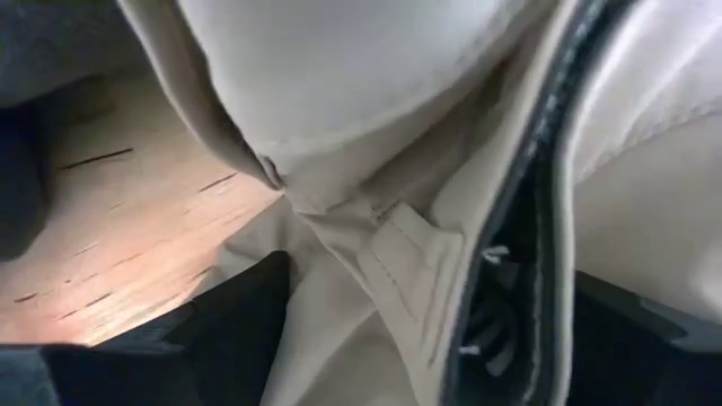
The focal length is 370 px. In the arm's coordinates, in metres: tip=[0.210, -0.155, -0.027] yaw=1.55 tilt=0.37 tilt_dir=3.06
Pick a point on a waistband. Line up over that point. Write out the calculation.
Waistband: pixel (394, 259)
Spot straight below the gripper: (397, 270)
Gap right in the image: about -0.003 m
Gap up in the image: about 0.007 m
Image right, in the arm's axes = (cos(yaw), sin(yaw)) = (cos(1.55), sin(1.55)) = (0.021, 1.000)
Image up, in the arm's axes = (-sin(yaw), cos(yaw)) = (-1.000, 0.021)
Move = gap right * image right + gap up * image up = -0.003 * (0.021, 1.000) + 0.007 * (-1.000, 0.021) = (-0.007, -0.003) m
New position = tip + move = (0.210, -0.155) + (-0.007, -0.003) = (0.203, -0.158) m
Distance to move = sqrt((-0.007)^2 + (-0.003)^2) = 0.008 m
Lined up to begin with (within 0.02 m)? 0.008 < 0.02, so yes
